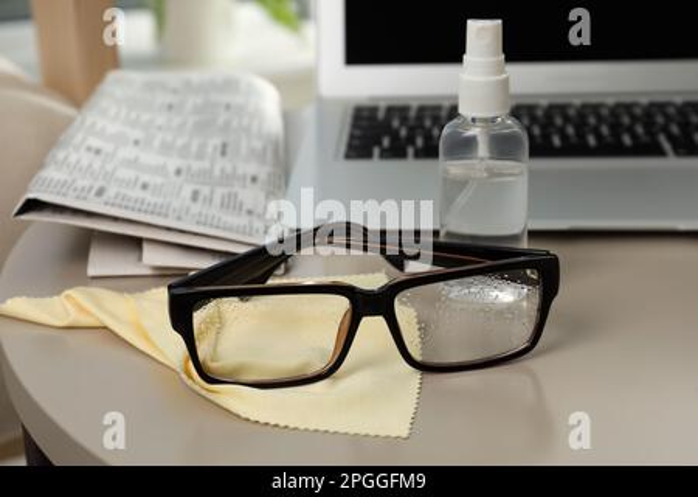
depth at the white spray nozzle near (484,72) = 28.7 inches
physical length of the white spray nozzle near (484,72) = 1.6 inches
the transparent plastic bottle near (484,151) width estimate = 1.5 inches
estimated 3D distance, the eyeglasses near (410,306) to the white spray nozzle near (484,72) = 4.0 inches
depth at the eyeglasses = 29.3 inches
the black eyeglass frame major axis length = 6.1 inches
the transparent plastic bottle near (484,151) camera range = 30.7 inches
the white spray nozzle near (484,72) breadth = 0.7 inches
